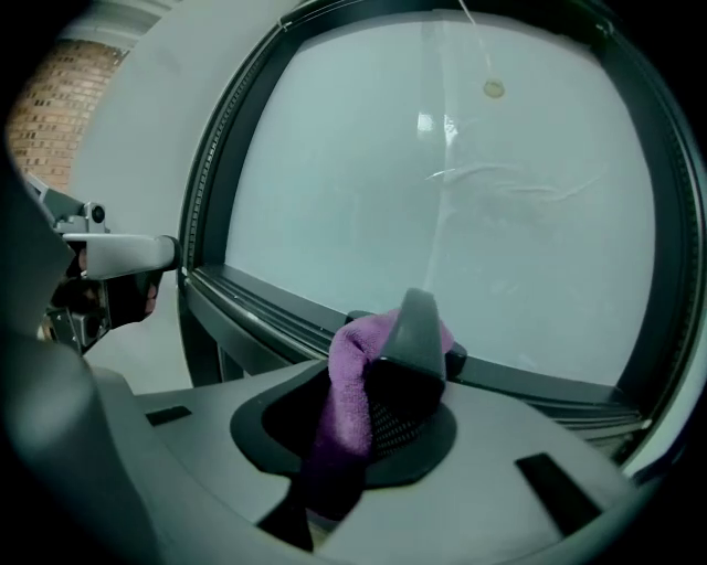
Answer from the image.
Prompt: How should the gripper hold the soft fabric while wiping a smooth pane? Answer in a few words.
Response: Firmly, with light wiping pressure

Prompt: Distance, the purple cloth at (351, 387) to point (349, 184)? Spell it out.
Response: Twenty-one centimetres.

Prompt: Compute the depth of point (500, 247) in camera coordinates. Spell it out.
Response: Fourteen centimetres.

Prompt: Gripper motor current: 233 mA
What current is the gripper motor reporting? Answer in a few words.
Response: 233 mA

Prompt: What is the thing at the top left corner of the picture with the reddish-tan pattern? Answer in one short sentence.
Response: It is a brick wall.

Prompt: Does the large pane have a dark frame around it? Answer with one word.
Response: Yes

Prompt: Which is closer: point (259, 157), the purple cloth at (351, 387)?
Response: The purple cloth at (351, 387).

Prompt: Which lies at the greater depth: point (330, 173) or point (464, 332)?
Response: Point (330, 173).

